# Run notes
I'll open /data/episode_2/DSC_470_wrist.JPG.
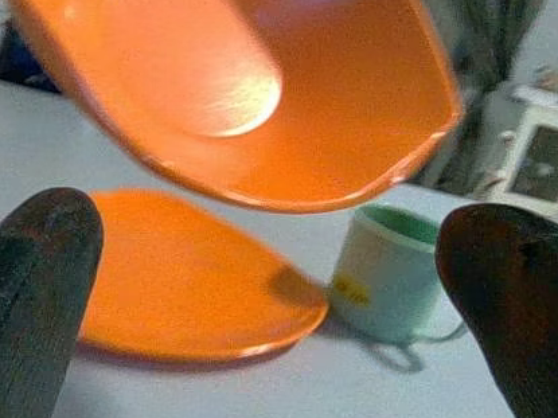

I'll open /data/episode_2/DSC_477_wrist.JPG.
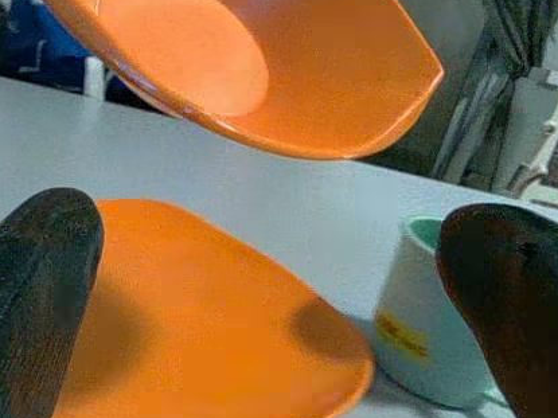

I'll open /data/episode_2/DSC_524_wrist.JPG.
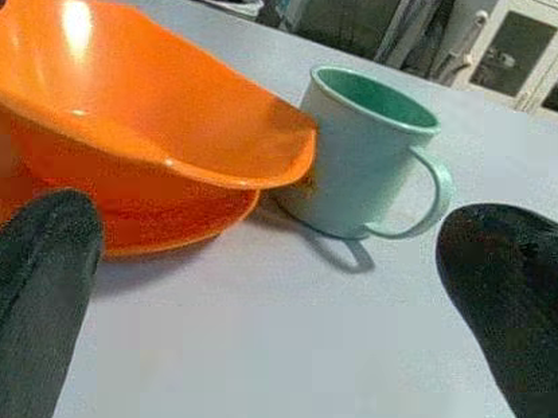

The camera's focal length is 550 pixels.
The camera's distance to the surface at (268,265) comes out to 26.3cm.
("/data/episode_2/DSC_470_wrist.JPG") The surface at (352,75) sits 25.2cm from the camera.
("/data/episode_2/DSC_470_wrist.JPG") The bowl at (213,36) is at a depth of 24.3cm.
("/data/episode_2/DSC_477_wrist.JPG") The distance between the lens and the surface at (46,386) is 7.3cm.
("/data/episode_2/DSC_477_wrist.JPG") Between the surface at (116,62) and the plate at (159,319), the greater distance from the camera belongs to the plate at (159,319).
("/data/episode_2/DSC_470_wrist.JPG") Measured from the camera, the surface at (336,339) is 36.1cm away.
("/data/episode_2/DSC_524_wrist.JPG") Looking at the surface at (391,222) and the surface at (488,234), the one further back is the surface at (391,222).
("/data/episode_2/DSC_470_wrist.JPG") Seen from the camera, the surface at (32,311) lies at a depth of 6.7cm.
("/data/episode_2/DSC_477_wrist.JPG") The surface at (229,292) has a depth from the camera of 32.4cm.
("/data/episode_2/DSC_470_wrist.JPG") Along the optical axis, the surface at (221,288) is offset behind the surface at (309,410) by 8.2cm.
